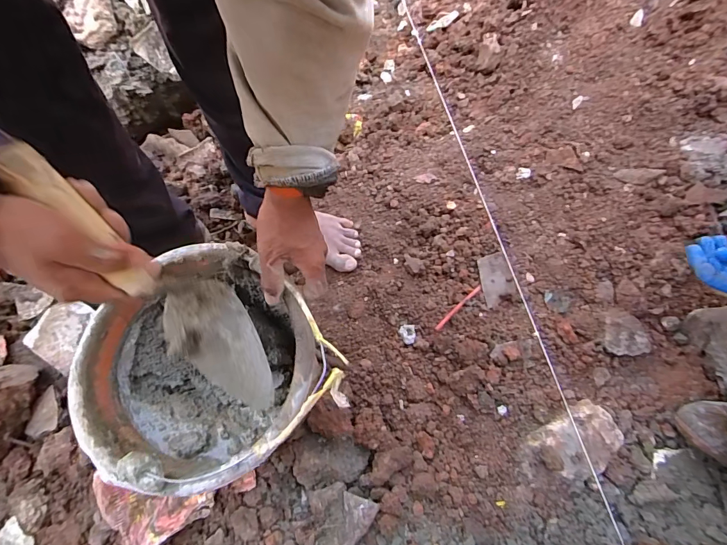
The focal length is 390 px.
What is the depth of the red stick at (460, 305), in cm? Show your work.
Endpoints: (435, 330), (480, 285)
Physical size ≈ 10.9 cm
Size in pixels = √((480 - 435)² + (330 - 285)²) = 64 px
Depth = focal length × physical size / size in pixels = 390 × 10.9 / 64 = 66.4 cm
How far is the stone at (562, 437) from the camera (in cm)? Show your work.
Endpoints: (524, 441), (624, 441)
Physical size ≈ 14.0 cm
Size in pixels = 624 - 524 = 100 px
Depth = focal length × physical size / size in pixels = 390 × 14.0 / 100 = 54.6 cm
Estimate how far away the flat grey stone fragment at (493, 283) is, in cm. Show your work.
Endpoints: (481, 257), (497, 305)
Physical size ≈ 8.9 cm
Size in pixels = √((497 - 481)² + (305 - 257)²) = 51 px
Depth = focal length × physical size / size in pixels = 390 × 8.9 / 51 = 68.1 cm
